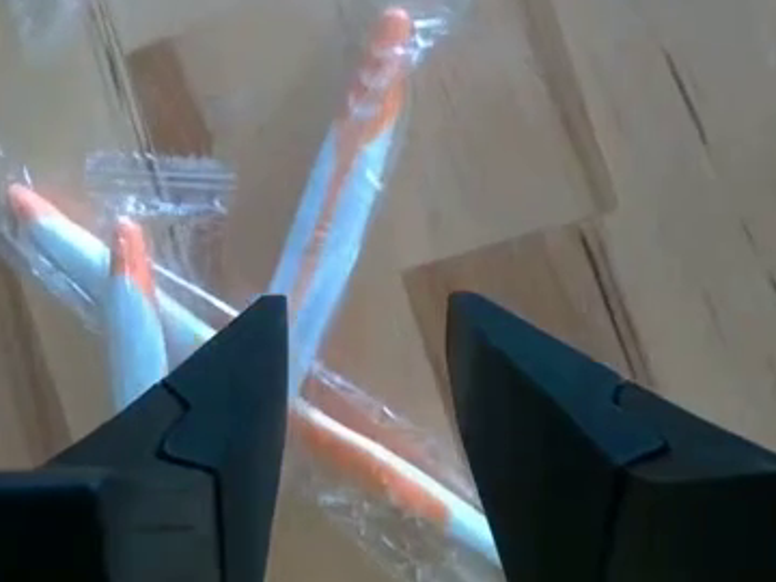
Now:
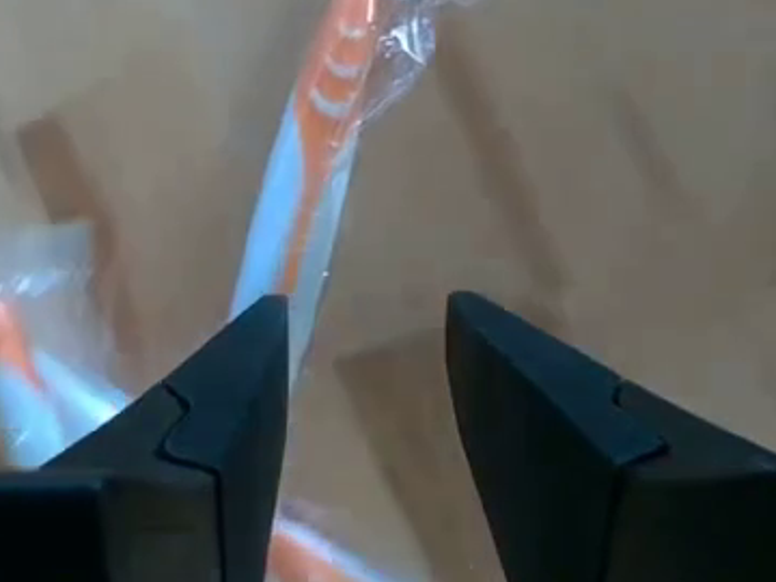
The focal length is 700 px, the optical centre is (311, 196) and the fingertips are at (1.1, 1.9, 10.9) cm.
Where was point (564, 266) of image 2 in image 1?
[612, 193]
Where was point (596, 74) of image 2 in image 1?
[648, 27]
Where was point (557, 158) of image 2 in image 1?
[614, 98]
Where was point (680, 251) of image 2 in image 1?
[707, 179]
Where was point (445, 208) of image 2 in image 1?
[517, 139]
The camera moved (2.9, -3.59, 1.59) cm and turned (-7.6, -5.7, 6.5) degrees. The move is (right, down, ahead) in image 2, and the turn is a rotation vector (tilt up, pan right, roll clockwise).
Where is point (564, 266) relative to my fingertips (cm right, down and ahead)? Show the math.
In image 1: (612, 193)
Lens distortion: small
With the camera's turn undone = (612, 193) rotated by (7.6, 5.7, -6.5) degrees = (695, 57)
Shift in y = 57 - 266 = -209 px
Pixels from centre = 57 - 196 = -139 px
Depth = (focal length · move down - pixels from centre · move ahead) / shift = (700 · (-3.59) - (-139) · 1.59) / (-209) = (-2513 - (-221.01)) / (-209) = -2291.99 / (-209) = 11.0 cm
Right of the camera = (x - centre x) · depth / focal length = (564 - 311) · 11.0 / 700 = 4.0 cm
Down from the camera = (y - centre y) · depth / focal length = (266 - 196) · 11.0 / 700 = 1.1 cm
Offset = (right, down, depth) - fingertips = (4.0, 1.1, 11.0) - (1.1, 1.9, 10.9) = (2.9, -0.8, 0.1) cm
Would the fingertips close on that exact spot? maybe
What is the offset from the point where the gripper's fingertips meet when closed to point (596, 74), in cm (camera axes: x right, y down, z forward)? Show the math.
In image 1: (648, 27)
Lens distortion: small
With the camera's turn undone = (648, 27) rotated by (7.6, 5.7, -6.5) degrees = (728, -134)
Shift in y = -134 - 74 = -208 px
Pixels from centre = -134 - 196 = -330 px
Depth = (focal length · move down - pixels from centre · move ahead) / shift = (700 · (-3.59) - (-330) · 1.59) / (-208) = (-2513 - (-524.7)) / (-208) = -1988.3 / (-208) = 9.6 cm
Right of the camera = (x - centre x) · depth / focal length = (596 - 311) · 9.6 / 700 = 3.9 cm
Down from the camera = (y - centre y) · depth / focal length = (74 - 196) · 9.6 / 700 = -1.7 cm
Offset = (right, down, depth) - fingertips = (3.9, -1.7, 9.6) - (1.1, 1.9, 10.9) = (2.8, -3.6, -1.3) cm
Would the fingertips close on that exact spot? no
